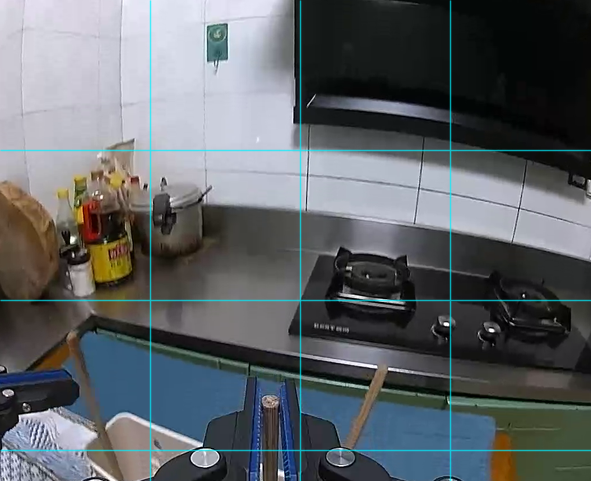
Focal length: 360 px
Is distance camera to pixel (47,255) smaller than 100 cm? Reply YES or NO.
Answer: YES
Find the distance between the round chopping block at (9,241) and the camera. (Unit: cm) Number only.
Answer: 65.1
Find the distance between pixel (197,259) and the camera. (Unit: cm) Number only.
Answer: 99.7
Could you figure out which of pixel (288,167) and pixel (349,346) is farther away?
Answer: pixel (288,167)
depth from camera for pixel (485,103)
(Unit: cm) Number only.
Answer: 81.3
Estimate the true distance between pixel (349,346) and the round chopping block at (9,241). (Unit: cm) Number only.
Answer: 80.7
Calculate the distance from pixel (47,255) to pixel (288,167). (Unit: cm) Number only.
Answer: 70.5
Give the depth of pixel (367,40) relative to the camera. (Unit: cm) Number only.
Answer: 82.2
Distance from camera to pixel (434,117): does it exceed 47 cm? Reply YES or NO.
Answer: YES
